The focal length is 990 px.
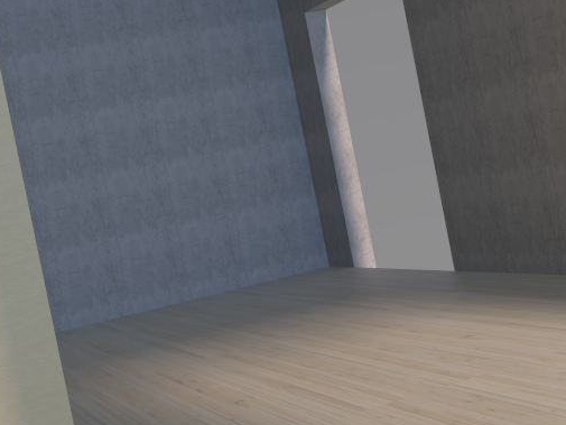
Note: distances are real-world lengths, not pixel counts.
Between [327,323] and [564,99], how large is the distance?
174 centimetres

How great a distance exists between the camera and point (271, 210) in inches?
323

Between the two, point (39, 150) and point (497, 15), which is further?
point (39, 150)

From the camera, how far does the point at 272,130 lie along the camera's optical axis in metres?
8.23

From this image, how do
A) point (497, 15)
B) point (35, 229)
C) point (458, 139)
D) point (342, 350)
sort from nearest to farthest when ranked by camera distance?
point (342, 350) → point (497, 15) → point (458, 139) → point (35, 229)

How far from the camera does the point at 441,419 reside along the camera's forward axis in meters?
3.26

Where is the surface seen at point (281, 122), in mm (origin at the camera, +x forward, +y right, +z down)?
(8264, -12, -744)

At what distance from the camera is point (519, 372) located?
3672 mm

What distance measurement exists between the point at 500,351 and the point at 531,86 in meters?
2.02

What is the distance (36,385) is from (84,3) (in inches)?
230

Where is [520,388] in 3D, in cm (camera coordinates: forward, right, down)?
(346, 81, 60)

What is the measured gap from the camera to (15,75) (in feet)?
24.3

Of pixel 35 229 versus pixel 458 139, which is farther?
pixel 35 229

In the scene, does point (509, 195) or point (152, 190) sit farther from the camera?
point (152, 190)

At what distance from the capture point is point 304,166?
8333 mm

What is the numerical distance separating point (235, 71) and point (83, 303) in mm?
2249

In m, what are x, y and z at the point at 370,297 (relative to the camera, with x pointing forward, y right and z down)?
(6.19, 0.54, 0.53)

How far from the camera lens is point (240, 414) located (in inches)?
151

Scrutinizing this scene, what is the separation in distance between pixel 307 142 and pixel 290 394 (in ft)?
14.7

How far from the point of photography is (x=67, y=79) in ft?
24.8

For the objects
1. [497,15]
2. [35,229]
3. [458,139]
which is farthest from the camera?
[35,229]

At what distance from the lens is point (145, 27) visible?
7828 mm

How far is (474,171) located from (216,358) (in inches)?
84.2
